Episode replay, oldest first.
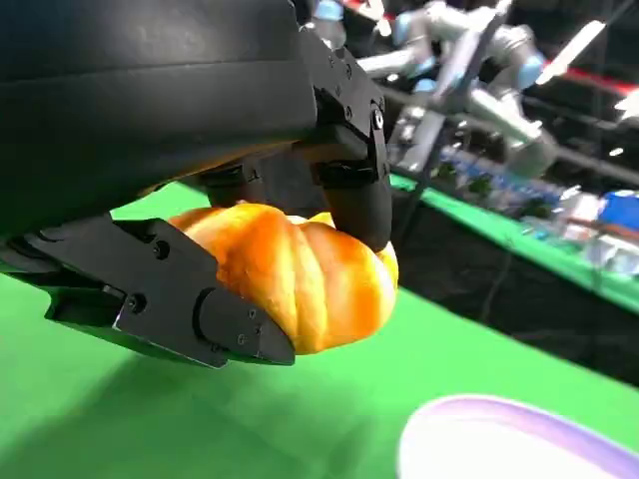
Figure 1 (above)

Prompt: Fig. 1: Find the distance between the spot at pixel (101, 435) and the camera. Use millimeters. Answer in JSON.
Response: {"answer_mm": 143}

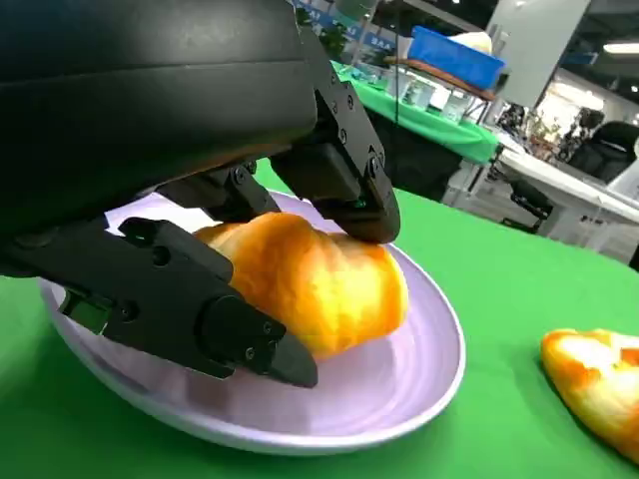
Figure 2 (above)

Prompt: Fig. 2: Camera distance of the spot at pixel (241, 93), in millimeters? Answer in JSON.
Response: {"answer_mm": 71}

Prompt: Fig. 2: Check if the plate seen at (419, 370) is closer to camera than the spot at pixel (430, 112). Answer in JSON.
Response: {"answer": true}

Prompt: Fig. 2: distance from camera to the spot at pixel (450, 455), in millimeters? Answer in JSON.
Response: {"answer_mm": 153}

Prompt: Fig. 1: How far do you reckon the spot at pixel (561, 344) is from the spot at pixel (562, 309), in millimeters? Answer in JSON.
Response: {"answer_mm": 75}

